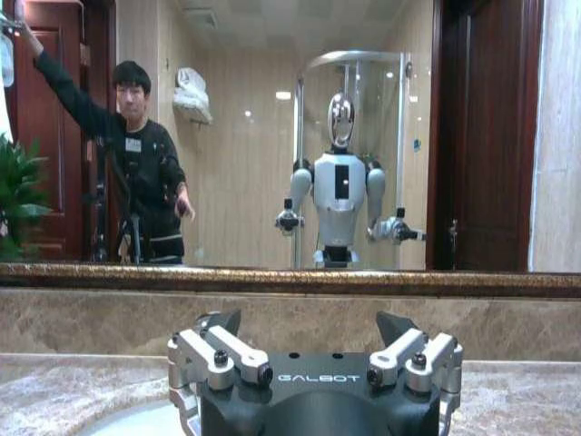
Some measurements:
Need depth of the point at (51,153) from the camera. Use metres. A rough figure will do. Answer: 1.88
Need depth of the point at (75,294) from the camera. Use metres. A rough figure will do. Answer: 0.36
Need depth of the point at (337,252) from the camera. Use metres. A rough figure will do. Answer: 0.72
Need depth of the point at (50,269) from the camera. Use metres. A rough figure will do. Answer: 0.36
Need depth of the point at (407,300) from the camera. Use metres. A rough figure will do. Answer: 0.39
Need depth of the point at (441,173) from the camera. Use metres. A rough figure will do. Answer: 0.84
